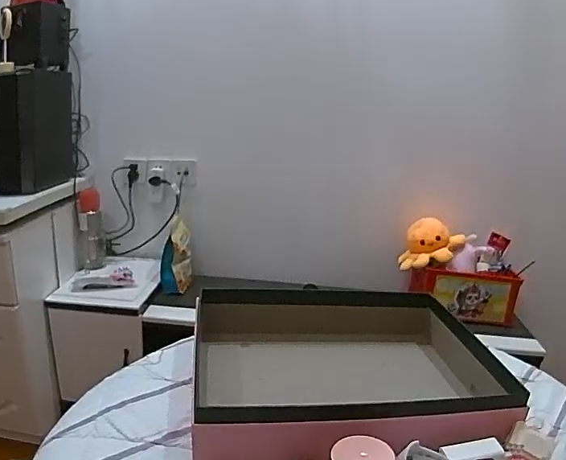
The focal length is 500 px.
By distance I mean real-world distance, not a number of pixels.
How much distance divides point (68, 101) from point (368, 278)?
1.150m

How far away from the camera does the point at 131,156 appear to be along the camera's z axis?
5.247ft

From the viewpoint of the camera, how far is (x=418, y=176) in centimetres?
157.5

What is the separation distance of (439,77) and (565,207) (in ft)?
2.074

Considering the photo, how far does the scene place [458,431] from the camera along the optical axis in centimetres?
36.4

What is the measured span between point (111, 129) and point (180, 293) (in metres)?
0.610

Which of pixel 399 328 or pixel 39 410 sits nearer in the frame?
pixel 399 328

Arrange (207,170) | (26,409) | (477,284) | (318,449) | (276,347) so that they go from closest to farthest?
(318,449), (276,347), (26,409), (477,284), (207,170)

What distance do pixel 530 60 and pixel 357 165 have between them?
28.22 inches

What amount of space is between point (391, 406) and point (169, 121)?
1390 mm

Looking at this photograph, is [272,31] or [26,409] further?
[272,31]

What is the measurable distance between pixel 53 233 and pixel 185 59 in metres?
0.687

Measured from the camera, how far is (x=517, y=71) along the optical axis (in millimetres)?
1474

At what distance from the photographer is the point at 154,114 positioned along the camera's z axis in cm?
156.5

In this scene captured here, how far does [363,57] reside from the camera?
150.0cm

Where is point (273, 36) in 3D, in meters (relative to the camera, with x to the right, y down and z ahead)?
(-0.021, -0.619, 1.497)

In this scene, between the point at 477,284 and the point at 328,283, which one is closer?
the point at 477,284

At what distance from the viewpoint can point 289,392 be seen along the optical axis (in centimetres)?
44.8

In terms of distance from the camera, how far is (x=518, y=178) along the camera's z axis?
1553 mm

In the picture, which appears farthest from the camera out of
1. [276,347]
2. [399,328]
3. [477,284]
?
[477,284]

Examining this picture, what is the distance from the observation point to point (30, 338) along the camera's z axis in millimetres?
1231

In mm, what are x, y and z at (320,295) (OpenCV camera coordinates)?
(44, 75, 571)

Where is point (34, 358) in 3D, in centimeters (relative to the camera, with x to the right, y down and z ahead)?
(-70.7, 34.6, 125.0)
